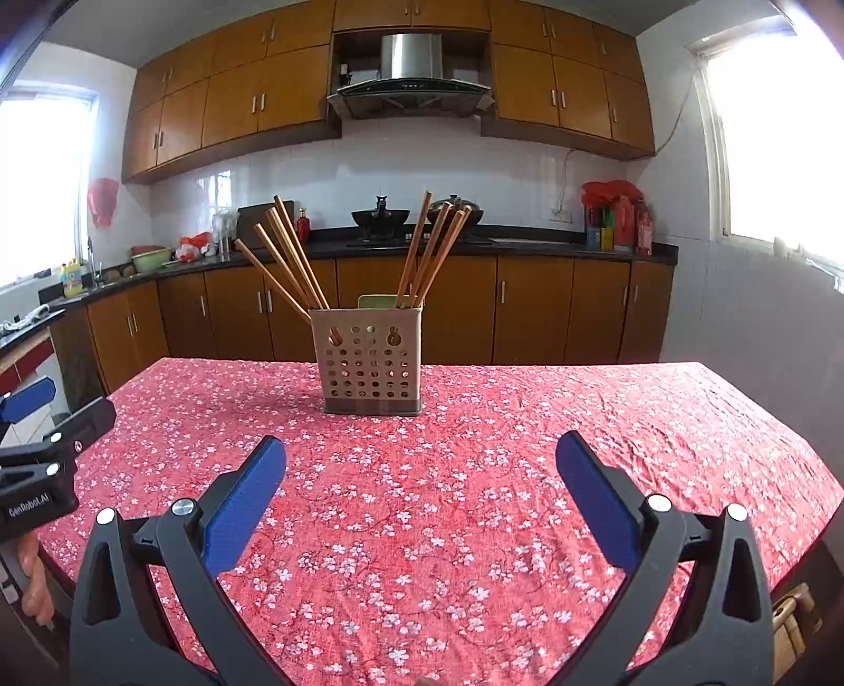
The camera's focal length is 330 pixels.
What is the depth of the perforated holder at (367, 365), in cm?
40.7
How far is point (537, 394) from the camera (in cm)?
46.1
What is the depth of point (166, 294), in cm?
144.6
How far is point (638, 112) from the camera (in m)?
1.35
